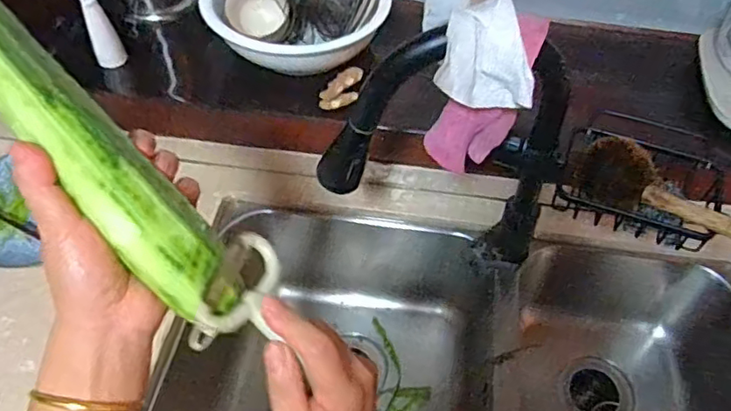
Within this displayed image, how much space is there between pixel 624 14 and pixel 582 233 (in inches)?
13.94

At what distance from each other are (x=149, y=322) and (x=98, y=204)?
79mm

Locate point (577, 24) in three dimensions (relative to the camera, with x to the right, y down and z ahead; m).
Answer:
(0.336, -0.284, 0.874)

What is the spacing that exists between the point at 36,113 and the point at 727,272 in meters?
0.802

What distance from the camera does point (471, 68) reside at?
476 millimetres

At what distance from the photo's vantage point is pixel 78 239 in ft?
1.157

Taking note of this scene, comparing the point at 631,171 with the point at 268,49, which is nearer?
the point at 631,171

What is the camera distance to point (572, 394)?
855 millimetres

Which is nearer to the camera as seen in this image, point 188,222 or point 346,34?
point 188,222

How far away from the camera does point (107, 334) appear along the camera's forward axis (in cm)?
36.1

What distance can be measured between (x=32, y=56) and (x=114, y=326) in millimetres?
162

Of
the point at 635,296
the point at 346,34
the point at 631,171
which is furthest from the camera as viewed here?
the point at 635,296

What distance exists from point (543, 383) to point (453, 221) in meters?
0.302

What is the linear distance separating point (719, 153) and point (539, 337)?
38.3 centimetres

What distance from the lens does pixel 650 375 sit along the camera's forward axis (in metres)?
0.843

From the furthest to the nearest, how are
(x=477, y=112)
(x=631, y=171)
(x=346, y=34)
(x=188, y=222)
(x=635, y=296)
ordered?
(x=635, y=296) → (x=346, y=34) → (x=631, y=171) → (x=477, y=112) → (x=188, y=222)

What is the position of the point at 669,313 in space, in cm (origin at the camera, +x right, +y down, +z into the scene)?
(45.8, 16.2, 82.1)

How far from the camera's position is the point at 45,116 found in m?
0.350

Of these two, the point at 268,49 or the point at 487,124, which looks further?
the point at 268,49

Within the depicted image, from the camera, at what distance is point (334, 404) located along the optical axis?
1.196ft

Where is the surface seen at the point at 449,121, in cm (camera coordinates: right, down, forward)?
(8.1, -7.7, 53.0)

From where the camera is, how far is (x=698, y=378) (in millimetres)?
765

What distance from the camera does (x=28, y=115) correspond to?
348mm
